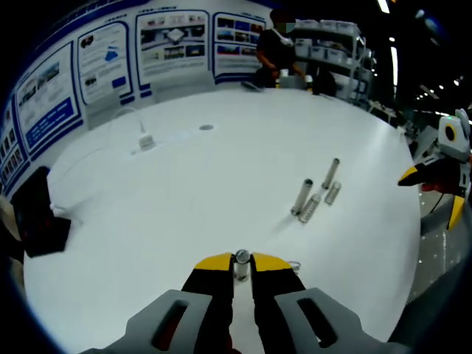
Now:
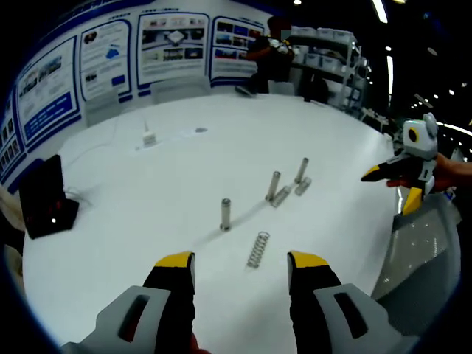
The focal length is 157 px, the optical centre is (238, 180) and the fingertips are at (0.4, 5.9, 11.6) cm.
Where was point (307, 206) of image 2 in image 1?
[339, 215]
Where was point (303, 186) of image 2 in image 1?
[333, 193]
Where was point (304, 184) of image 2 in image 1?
[334, 190]
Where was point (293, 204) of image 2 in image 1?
[324, 215]
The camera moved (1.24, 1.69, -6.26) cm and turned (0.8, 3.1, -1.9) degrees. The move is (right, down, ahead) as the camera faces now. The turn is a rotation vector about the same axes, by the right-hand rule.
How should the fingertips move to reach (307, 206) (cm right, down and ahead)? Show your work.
Match in image 1: (339, 215)
Lens distortion: too large to triangulate
Depth by eye ≈ 26.5 cm
Right of the camera ≈ 12.5 cm
Down from the camera ≈ 4.7 cm
Offset = (right, down, depth) - fingertips = (12.5, 4.7, 26.5) - (0.4, 5.9, 11.6) = (12.1, -1.2, 14.9) cm
Between the fingers? no
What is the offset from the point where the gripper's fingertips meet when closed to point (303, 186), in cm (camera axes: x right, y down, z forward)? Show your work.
Match in image 1: (333, 193)
Lens distortion: too large to triangulate
Depth by eye ≈ 29.4 cm
Right of the camera ≈ 12.9 cm
Down from the camera ≈ 1.3 cm
Offset = (right, down, depth) - fingertips = (12.9, 1.3, 29.4) - (0.4, 5.9, 11.6) = (12.5, -4.6, 17.8) cm
Between the fingers? no
